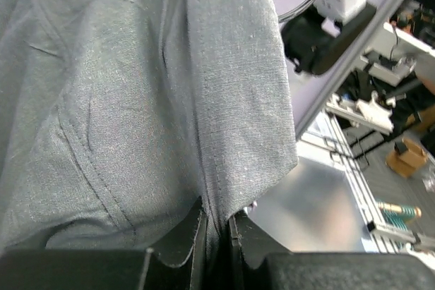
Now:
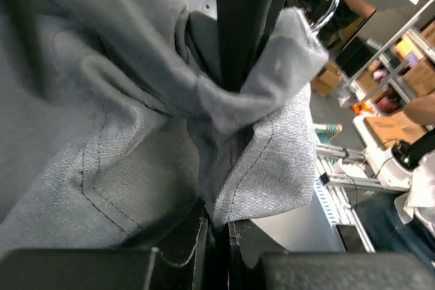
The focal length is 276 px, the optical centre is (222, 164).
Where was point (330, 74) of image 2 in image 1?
[412, 154]
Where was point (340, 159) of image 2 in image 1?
[409, 244]
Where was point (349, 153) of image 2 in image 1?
[421, 239]
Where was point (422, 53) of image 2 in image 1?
out of view
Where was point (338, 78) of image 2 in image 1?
[423, 159]
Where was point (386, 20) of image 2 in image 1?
out of view
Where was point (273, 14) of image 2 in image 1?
moved
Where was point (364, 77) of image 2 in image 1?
out of view
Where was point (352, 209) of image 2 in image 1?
out of view
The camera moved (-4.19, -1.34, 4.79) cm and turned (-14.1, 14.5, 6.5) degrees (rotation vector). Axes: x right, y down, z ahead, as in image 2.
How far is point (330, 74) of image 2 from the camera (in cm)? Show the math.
In image 1: (412, 154)
Lens distortion: small
With the camera's turn undone = (412, 154) rotated by (14.1, -14.5, -6.5) degrees = (323, 73)
Disparity in x = 323 - 330 = -7 px, too small to triangulate
Depth by eye: about 297.6 cm
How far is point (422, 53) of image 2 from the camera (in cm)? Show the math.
In image 1: out of view, so can't triangulate
Depth by eye: about 297.3 cm
